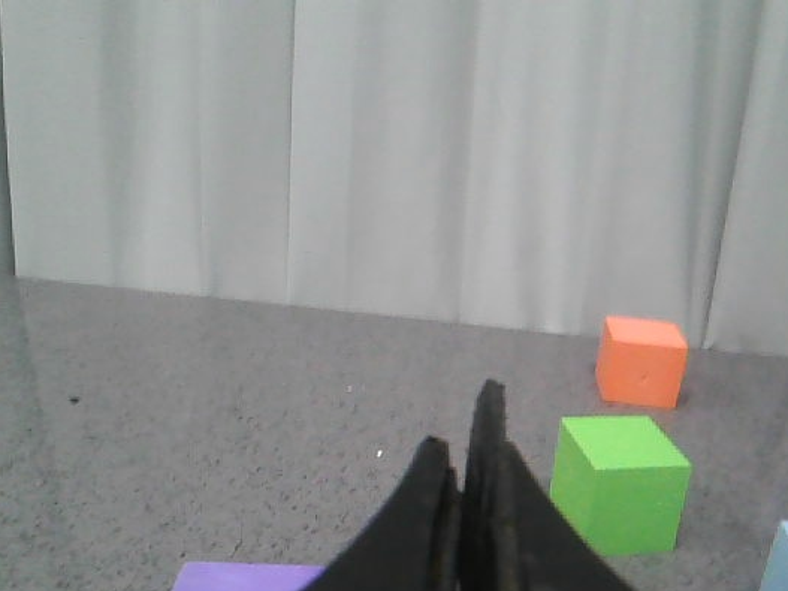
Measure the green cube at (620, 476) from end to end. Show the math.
True size ≈ 8.4 cm
Edges: (620, 416), (620, 554)
Size in the image = 554 − 416 = 138 px
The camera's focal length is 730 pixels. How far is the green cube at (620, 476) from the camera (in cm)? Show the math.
Distance from the camera = focal length × true size ÷ size in the image = 730 × 8.4 ÷ 138 = 44.4 cm
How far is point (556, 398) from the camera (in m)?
0.630
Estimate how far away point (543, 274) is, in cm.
76.2
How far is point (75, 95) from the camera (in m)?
0.725
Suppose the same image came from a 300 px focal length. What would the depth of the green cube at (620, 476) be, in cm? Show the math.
Distance from the camera = focal length × true size ÷ size in the image = 300 × 8.4 ÷ 138 = 18.3 cm
